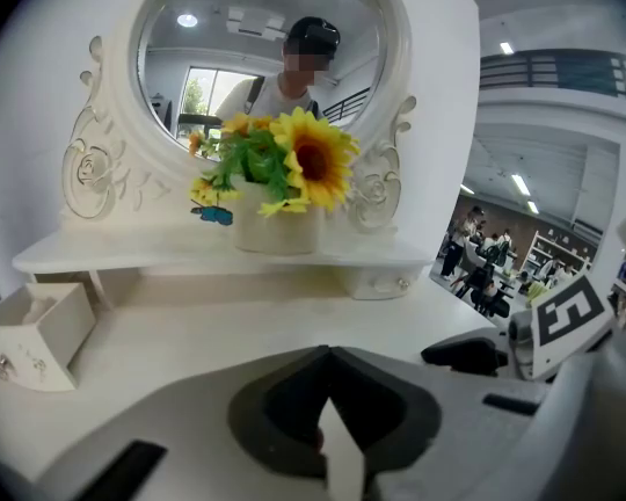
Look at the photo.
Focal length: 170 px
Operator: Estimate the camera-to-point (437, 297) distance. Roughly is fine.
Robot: 34 cm
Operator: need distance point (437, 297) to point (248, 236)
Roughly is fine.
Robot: 42 cm
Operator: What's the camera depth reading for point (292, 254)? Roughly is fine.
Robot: 21 cm
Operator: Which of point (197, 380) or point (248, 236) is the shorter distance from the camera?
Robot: Point (197, 380)
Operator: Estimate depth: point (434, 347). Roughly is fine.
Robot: 17 cm
